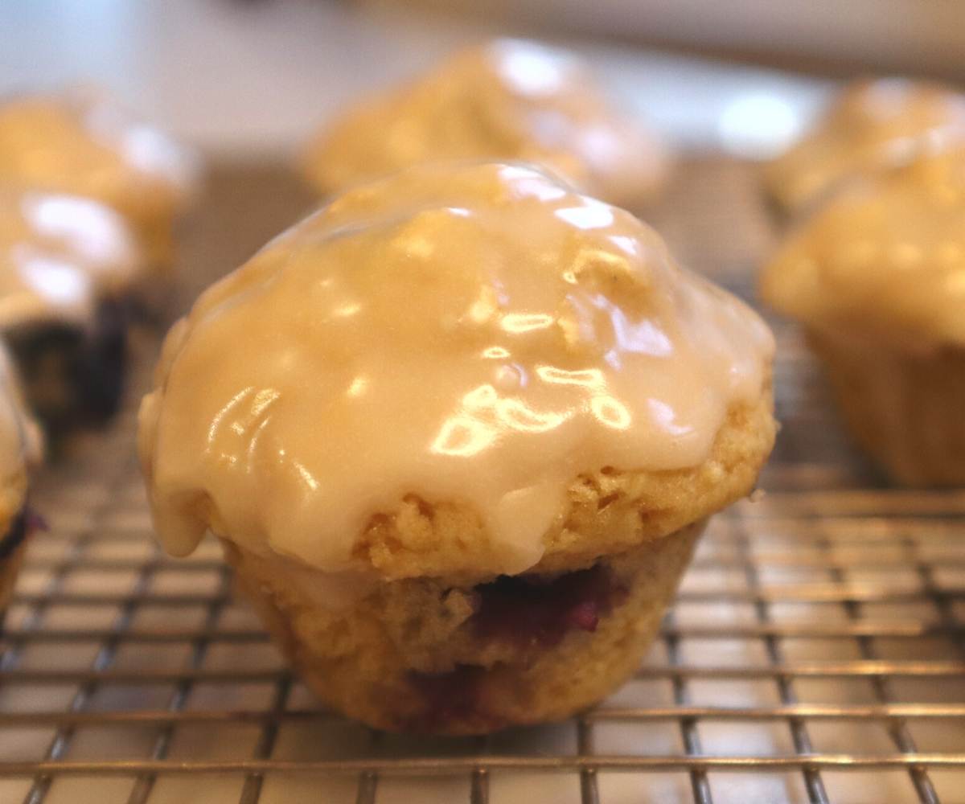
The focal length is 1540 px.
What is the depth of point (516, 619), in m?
0.178
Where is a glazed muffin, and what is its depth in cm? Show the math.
Pixel: (457, 443)
Endpoints: (149, 491), (766, 390)
Span in pixels = sqrt((766 - 149)^2 + (491 - 390)^2) = 625 px
Physical span ≈ 7.2 cm
Depth = focal length * physical span / span in pixels = 1540 * 7.2 / 625 = 17.7 cm
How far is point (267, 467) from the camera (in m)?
0.170
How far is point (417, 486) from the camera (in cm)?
16.7
